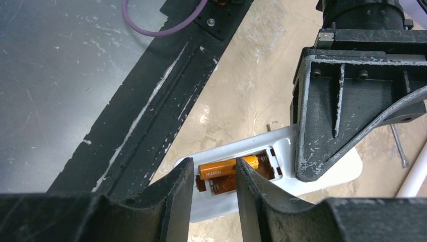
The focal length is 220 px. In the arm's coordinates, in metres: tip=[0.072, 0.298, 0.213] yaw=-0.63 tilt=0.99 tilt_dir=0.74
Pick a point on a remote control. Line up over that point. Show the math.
Remote control: pixel (348, 168)
Going straight down, the gripper lands at: (213, 162)
Offset right in the image ≈ 0.085 m
Offset up in the image ≈ -0.005 m
Image right, in the arm's axes = (cos(yaw), sin(yaw)) = (cos(-0.63), sin(-0.63)) = (0.808, -0.589)
Image up, in the arm's axes = (-sin(yaw), cos(yaw)) = (0.589, 0.808)
Move = offset right × image right + offset up × image up = 0.085 × (0.808, -0.589) + (-0.005) × (0.589, 0.808) = (0.066, -0.054) m
New position = tip + move = (0.072, 0.298) + (0.066, -0.054) = (0.138, 0.244) m
Distance to move = √(0.066² + (-0.054)²) = 0.085 m
Lined up to begin with (within 0.02 m)? 0.085 ≥ 0.02, so no
